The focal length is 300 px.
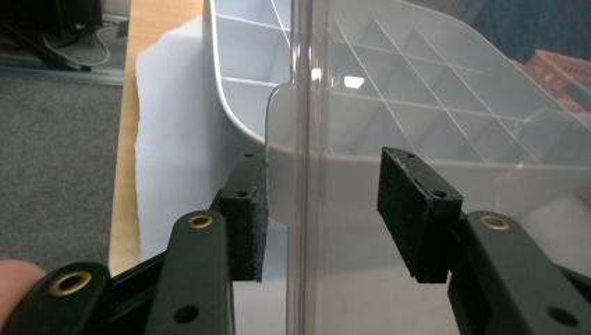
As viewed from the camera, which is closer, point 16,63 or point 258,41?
point 258,41

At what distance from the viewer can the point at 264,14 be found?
0.893 feet

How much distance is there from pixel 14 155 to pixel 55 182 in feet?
0.475

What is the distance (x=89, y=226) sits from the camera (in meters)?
0.793

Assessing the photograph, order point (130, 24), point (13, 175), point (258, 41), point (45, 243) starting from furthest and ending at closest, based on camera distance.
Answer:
point (13, 175), point (45, 243), point (130, 24), point (258, 41)

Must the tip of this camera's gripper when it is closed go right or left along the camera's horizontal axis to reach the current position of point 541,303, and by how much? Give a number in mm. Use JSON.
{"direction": "right", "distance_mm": 30}

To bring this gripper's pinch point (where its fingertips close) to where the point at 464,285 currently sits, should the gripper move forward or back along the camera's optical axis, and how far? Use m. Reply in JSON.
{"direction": "back", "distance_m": 0.043}

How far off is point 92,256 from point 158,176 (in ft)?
2.404

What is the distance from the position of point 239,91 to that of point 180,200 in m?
0.077

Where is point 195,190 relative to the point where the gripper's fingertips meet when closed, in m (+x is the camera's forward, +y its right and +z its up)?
(0.080, -0.073, -0.013)

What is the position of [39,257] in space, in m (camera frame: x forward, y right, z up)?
(0.716, -0.610, -0.214)

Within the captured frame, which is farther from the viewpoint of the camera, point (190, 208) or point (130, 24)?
point (130, 24)

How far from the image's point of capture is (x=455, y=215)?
0.074m

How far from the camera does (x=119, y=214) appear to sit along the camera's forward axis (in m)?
0.185

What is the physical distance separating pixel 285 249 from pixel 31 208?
90.5cm

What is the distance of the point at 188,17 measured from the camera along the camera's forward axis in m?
0.361

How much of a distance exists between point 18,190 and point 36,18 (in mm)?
652

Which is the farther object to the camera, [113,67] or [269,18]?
[113,67]

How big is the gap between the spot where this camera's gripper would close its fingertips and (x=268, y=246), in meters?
0.087

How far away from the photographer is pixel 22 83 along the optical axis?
40.01 inches

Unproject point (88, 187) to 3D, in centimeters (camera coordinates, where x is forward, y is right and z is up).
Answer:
(85.9, -59.2, -5.7)

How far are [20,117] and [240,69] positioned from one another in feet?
3.465

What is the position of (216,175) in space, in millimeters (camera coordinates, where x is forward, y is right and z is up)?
(204, -53, -5)

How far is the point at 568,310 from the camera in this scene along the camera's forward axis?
4.8 centimetres

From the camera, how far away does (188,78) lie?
26.1cm

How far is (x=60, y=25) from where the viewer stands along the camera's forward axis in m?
1.120

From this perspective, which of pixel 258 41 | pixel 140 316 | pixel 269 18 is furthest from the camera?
pixel 269 18
